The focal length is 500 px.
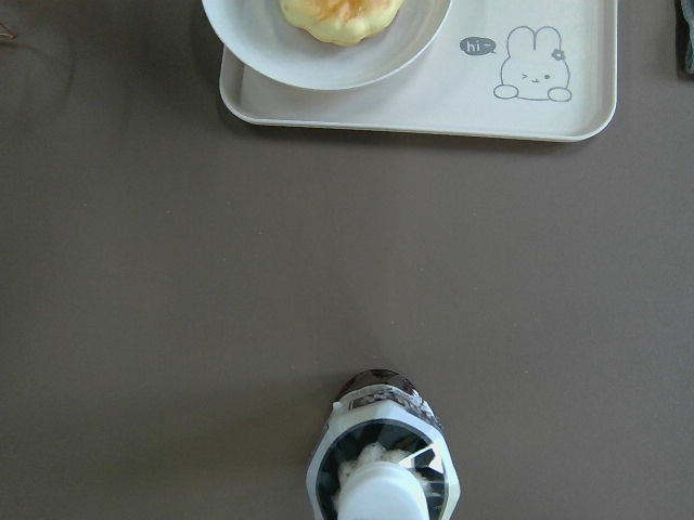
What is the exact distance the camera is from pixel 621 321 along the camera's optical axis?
14.58 inches

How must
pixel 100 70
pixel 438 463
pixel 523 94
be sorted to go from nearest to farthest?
pixel 438 463
pixel 523 94
pixel 100 70

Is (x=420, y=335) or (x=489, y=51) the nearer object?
(x=420, y=335)

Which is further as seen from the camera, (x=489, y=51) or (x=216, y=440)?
(x=489, y=51)

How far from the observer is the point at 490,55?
0.40 meters

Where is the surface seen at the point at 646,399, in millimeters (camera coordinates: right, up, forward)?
(216, -102, 362)

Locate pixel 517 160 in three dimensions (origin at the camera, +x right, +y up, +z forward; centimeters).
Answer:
(13.2, 7.6, 39.1)

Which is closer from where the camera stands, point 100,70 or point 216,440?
point 216,440

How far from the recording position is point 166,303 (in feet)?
1.29

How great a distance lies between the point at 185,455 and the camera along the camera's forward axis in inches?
14.82

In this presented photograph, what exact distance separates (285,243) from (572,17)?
0.29 m

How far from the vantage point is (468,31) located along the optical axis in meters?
0.41

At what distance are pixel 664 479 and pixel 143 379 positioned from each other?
1.274 feet

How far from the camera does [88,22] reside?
0.43 metres

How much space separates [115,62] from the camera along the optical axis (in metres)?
0.42

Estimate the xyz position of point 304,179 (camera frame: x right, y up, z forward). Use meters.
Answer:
(-0.035, 0.063, 0.400)

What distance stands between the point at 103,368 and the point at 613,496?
15.30 inches

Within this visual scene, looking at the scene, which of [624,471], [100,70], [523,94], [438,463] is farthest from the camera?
[100,70]

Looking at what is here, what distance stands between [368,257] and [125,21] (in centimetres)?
29.2

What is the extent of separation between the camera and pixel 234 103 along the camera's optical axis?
40.5 centimetres

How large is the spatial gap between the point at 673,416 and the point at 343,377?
0.787 ft

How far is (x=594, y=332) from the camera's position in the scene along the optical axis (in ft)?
1.22
